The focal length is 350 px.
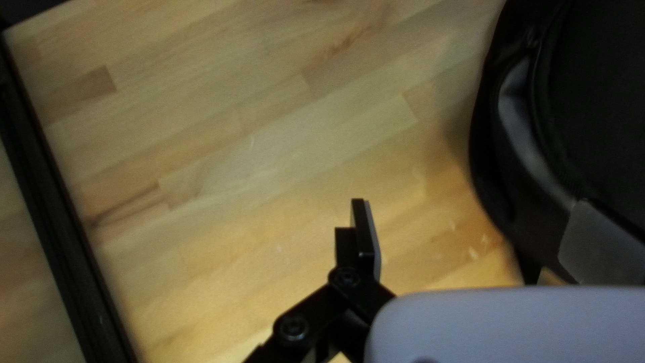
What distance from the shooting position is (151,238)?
10.56 inches

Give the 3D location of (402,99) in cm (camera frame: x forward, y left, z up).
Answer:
(28.4, -6.6, 7.1)

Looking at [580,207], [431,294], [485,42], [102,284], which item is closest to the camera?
[431,294]

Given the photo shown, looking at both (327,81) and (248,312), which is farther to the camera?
(327,81)

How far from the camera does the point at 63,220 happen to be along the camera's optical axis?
0.256 meters

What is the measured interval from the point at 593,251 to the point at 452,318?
0.095 m

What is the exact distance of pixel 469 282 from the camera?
25.7 centimetres

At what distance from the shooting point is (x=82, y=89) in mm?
291

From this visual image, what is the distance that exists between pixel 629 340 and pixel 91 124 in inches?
13.30

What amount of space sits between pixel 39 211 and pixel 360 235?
10.01 inches

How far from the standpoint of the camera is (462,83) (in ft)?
0.937

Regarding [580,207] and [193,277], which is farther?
[193,277]

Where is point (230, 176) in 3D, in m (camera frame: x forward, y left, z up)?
(0.276, 0.071, 0.009)

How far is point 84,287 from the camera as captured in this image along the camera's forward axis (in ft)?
0.802

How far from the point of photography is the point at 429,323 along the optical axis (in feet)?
0.241

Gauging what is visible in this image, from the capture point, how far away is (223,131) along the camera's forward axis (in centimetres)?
28.2

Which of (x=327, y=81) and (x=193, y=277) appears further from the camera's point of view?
(x=327, y=81)

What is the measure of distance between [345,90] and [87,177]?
0.709 ft

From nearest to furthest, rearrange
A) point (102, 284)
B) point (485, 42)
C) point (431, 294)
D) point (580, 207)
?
1. point (431, 294)
2. point (580, 207)
3. point (102, 284)
4. point (485, 42)

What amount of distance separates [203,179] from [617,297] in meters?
0.254

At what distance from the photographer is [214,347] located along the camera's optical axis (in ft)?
0.830

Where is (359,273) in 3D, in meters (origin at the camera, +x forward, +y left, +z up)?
(0.108, -0.012, -0.026)

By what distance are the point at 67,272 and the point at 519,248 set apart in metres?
0.323
